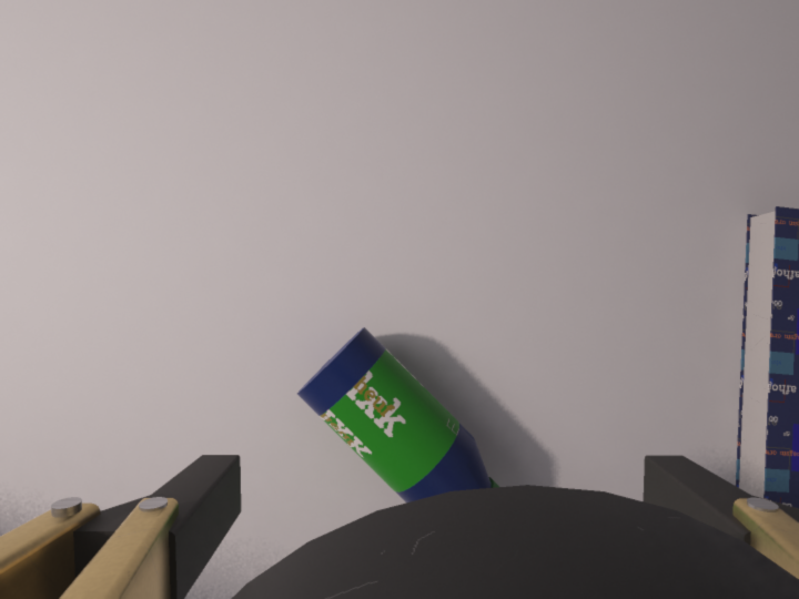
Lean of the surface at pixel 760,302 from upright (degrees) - 0°
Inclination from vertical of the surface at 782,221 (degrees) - 90°
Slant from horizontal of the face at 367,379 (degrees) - 17°
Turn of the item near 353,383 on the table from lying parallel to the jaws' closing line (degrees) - 45°
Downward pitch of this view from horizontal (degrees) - 83°
